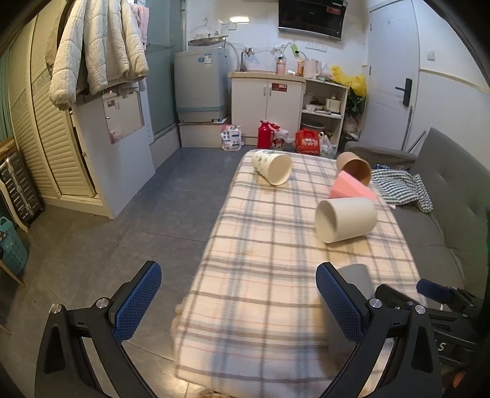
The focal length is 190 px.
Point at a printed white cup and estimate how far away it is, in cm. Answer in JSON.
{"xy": [271, 167], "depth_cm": 39.1}
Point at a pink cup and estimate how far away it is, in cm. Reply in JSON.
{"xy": [352, 185], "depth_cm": 33.1}
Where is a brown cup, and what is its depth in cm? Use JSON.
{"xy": [355, 167], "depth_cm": 41.8}
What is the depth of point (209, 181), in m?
1.40
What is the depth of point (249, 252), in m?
0.28
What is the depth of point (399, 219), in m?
0.61
